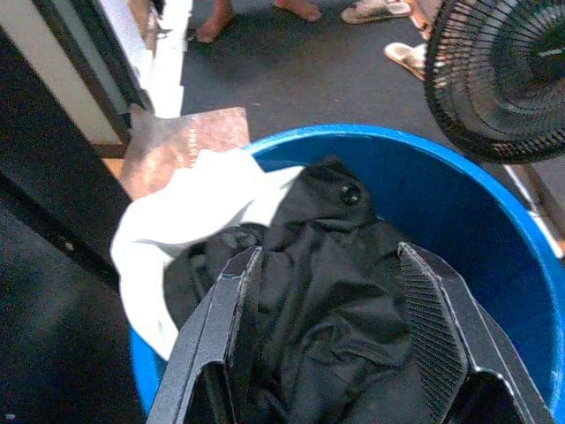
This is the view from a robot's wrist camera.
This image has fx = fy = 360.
Q: the depth at the black clothes near 336,291 (metres)? Digits only.
A: 0.293
Q: what's the gap in depth from point 359,342 to point 354,153
I need it in metres. Digits only.
A: 0.056
Q: Along the viewing direction, how far away is point 77,35 (metres)? Digits only.
A: 0.809
Q: Let me know the depth of point 256,168. I need it in metres. Digits only.
A: 0.315
Q: Tell me the distance between the black clothes near 336,291 and point 256,168. I need it in metres. Digits only.
A: 0.125
Q: Camera-wise, point 212,231 or point 350,135, which is closer?
A: point 212,231
